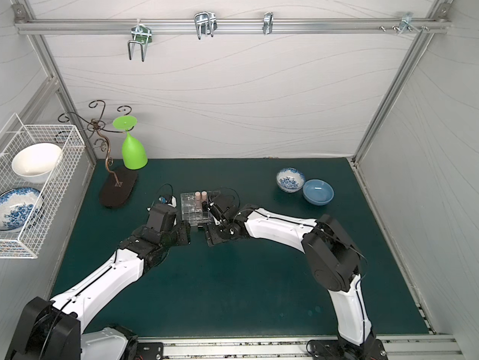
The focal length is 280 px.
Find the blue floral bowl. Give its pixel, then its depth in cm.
(290, 180), 114.6 cm
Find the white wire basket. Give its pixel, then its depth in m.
(2, 207), 0.643 m
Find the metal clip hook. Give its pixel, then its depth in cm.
(268, 24), 80.2 cm
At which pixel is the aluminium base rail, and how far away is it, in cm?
(221, 359), 75.3 cm
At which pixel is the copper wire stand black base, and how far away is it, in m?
(117, 188), 1.114 m
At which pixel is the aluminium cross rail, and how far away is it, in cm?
(398, 22), 80.1 cm
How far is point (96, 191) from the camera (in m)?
1.120
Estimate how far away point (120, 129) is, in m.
0.873
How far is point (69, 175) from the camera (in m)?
0.738
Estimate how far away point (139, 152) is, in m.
0.942
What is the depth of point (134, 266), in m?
0.566
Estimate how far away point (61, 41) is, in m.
0.874
